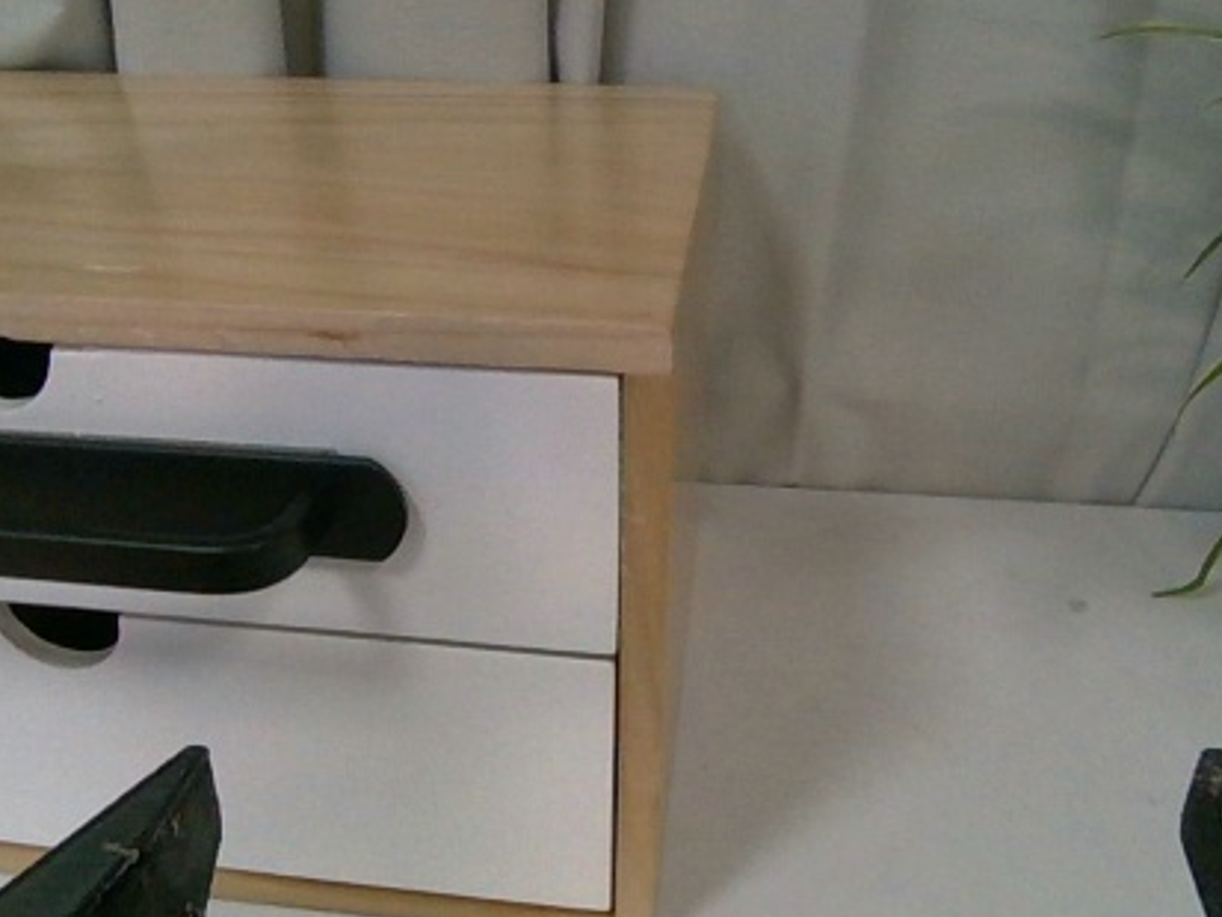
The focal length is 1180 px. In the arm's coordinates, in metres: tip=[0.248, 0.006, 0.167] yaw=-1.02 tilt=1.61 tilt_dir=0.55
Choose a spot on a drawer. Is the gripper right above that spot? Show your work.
Drawer: pixel (504, 459)
Spot straight below the gripper: below the picture
Error right in the picture ≈ -0.027 m
Error up in the picture ≈ 0.172 m
Picture right, in the arm's axes = (cos(yaw), sin(yaw)) = (cos(-1.02), sin(-1.02)) = (0.523, -0.852)
Picture up, in the arm's axes = (-sin(yaw), cos(yaw)) = (0.852, 0.523)
Move = error right · picture right + error up · picture up = -0.027 · (0.523, -0.852) + 0.172 · (0.852, 0.523) = (0.132, 0.113) m
Goal = tip + move = (0.248, 0.006) + (0.132, 0.113) = (0.380, 0.119) m
Length of the move = √(0.132² + 0.113²) = 0.174 m
Lined up (within 0.02 m)? 0.174 ≥ 0.02, so no
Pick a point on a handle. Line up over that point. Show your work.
Handle: pixel (208, 519)
Spot straight below the gripper: below the picture
Error right in the picture ≈ -0.097 m
Error up in the picture ≈ 0.164 m
Picture right, in the arm's axes = (cos(yaw), sin(yaw)) = (cos(-1.02), sin(-1.02)) = (0.523, -0.852)
Picture up, in the arm's axes = (-sin(yaw), cos(yaw)) = (0.852, 0.523)
Move = error right · picture right + error up · picture up = -0.097 · (0.523, -0.852) + 0.164 · (0.852, 0.523) = (0.089, 0.168) m
Goal = tip + move = (0.248, 0.006) + (0.089, 0.168) = (0.337, 0.174) m
Length of the move = √(0.089² + 0.168²) = 0.190 m
Lined up already (within 0.02 m)? 0.190 ≥ 0.02, so no
